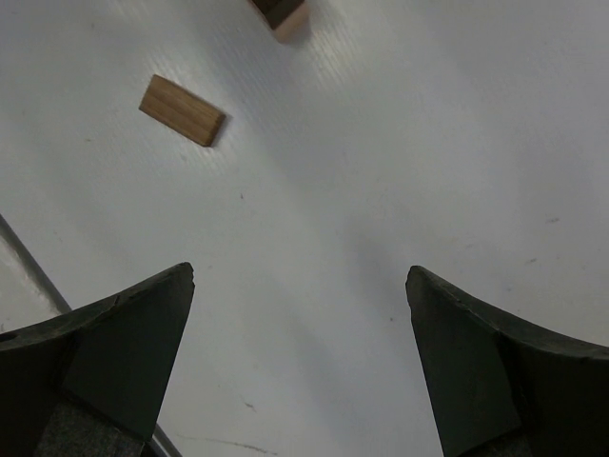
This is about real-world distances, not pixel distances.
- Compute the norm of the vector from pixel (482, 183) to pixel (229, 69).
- Taking depth into account, pixel (482, 183) and pixel (229, 69) are 21.7 cm apart.
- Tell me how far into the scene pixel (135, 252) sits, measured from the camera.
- From where the picture was taken, pixel (135, 252) is about 32.5 cm away.
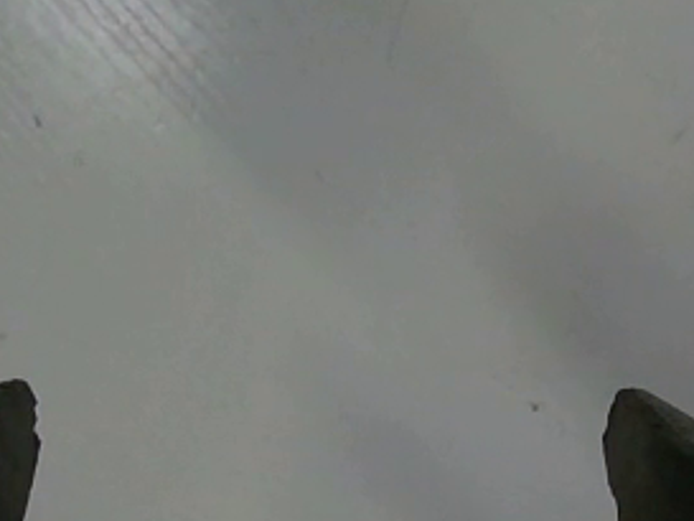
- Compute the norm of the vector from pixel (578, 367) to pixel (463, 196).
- Taking depth into account, pixel (578, 367) and pixel (463, 196) are 5.8 cm apart.
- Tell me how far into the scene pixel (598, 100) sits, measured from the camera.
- From where the picture was taken, pixel (598, 100) is about 25.9 cm away.
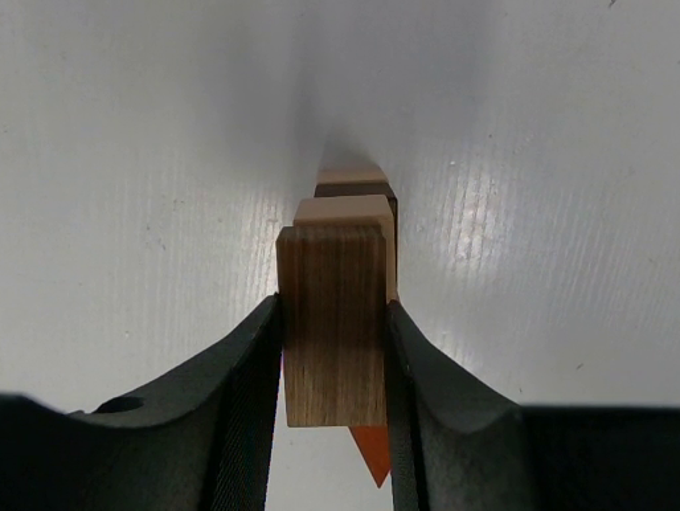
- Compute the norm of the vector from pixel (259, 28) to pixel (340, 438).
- Taking depth into account, pixel (259, 28) and pixel (340, 438) are 20.9 cm apart.
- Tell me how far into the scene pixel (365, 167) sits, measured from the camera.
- From where the picture was taken, pixel (365, 167) is about 23.6 cm away.
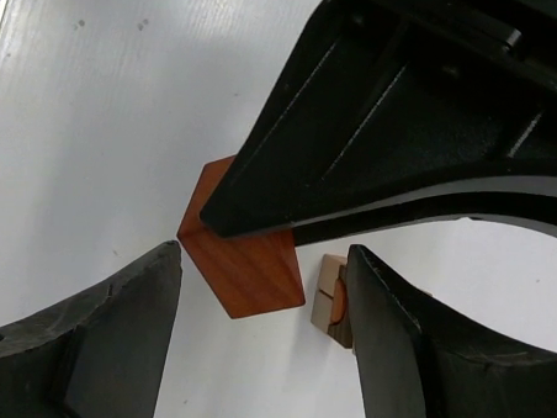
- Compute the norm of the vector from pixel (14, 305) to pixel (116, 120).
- Taking depth into account, pixel (14, 305) and pixel (116, 120) are 14.6 cm apart.
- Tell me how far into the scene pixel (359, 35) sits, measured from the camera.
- From where the picture was taken, pixel (359, 35) is about 13.6 cm away.
